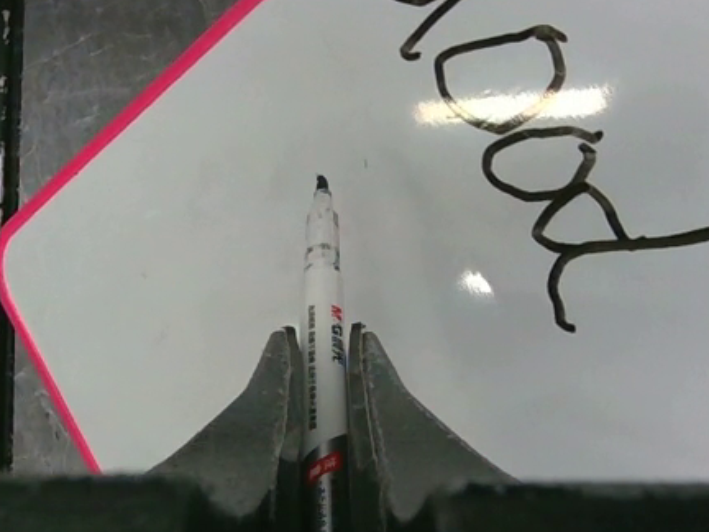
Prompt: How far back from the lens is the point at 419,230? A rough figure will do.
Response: roughly 22 centimeters

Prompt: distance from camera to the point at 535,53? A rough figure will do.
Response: roughly 19 centimeters

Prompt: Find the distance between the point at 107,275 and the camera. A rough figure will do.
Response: roughly 27 centimeters

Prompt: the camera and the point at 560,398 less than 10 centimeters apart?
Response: no

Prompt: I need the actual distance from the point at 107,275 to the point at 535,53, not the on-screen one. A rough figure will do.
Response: roughly 18 centimeters

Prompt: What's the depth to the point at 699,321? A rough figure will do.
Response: roughly 19 centimeters

